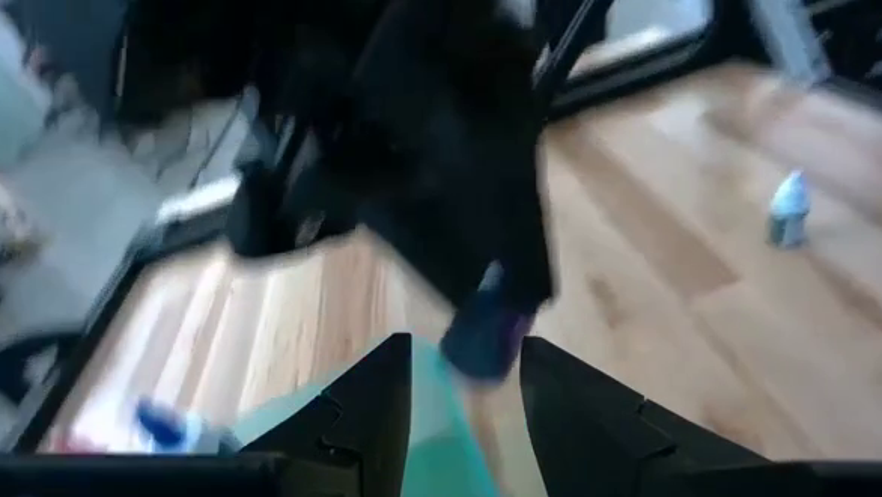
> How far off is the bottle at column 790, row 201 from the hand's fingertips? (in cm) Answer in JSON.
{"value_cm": 28.7}
